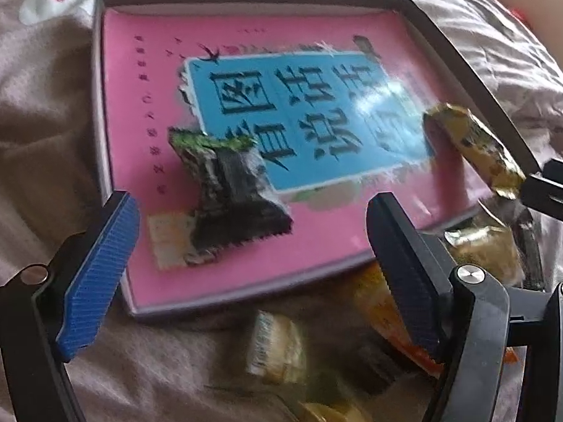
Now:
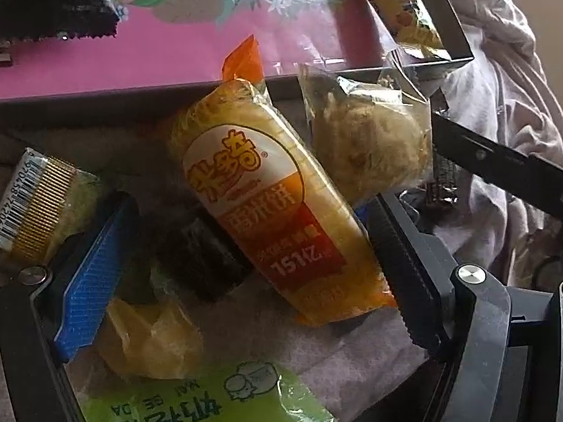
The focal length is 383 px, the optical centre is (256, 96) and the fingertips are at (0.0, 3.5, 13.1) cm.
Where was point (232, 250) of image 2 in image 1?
[395, 358]
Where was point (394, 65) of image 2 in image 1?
[479, 205]
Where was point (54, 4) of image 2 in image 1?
[248, 220]
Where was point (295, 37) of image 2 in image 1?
[407, 198]
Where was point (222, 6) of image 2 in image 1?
[354, 188]
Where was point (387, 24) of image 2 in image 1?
[482, 175]
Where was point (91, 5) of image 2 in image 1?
[274, 216]
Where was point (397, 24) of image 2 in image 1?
[490, 174]
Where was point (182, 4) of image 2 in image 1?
[326, 194]
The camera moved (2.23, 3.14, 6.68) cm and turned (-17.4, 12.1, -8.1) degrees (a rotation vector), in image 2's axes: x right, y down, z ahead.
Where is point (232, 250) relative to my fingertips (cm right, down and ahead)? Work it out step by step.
In image 1: (395, 358)
Lens distortion: too large to triangulate
Depth: about 11.6 cm
Right of the camera: about -0.8 cm
Down from the camera: about 4.9 cm
Offset = (right, down, depth) - fingertips = (-0.8, 4.9, 11.6) - (0.0, 3.5, 13.1) = (-0.8, 1.4, -1.5) cm
Would closing now pinch that exact spot? maybe
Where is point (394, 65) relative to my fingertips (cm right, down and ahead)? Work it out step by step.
In image 1: (479, 205)
Lens distortion: too large to triangulate
Depth: about 16.1 cm
Right of the camera: about 6.1 cm
Down from the camera: about -1.4 cm
Offset = (right, down, depth) - fingertips = (6.1, -1.4, 16.1) - (0.0, 3.5, 13.1) = (6.1, -4.9, 3.0) cm
Would closing now pinch that exact spot? no
